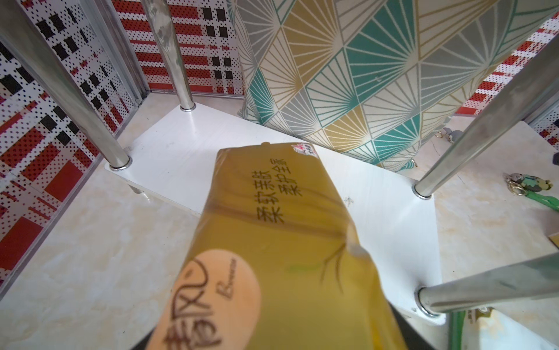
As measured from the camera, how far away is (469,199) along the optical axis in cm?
40.7

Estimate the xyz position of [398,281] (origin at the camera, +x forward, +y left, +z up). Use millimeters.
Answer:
(239, -141, -124)

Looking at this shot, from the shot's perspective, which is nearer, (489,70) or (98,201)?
(489,70)

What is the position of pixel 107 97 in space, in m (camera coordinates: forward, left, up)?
(0.472, 0.421, 0.170)

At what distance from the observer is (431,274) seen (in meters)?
0.25

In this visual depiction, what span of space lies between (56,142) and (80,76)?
0.14 meters

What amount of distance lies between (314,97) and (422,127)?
0.549ft

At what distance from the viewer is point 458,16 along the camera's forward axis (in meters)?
0.18

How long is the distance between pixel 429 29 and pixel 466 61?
5.5 centimetres

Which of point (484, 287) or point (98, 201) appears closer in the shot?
point (484, 287)

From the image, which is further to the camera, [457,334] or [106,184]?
[106,184]

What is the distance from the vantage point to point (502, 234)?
0.36 meters

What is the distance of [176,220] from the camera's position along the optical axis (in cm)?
32.7

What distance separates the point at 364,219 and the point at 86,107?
1.257ft

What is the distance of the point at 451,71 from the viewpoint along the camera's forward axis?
0.21 metres

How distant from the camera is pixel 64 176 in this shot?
380mm

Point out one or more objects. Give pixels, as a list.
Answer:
- gold tissue box (272, 242)

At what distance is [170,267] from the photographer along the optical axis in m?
0.28
